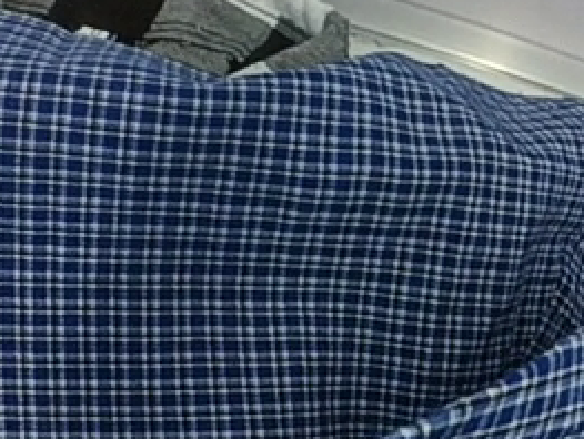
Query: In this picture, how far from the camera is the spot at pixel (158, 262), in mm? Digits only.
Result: 200
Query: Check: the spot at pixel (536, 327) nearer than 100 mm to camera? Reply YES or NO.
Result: NO
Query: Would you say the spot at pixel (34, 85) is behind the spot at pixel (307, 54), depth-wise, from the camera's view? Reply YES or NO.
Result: NO
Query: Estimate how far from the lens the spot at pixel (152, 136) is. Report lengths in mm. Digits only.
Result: 190
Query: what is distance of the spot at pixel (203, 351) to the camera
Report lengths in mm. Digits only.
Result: 204
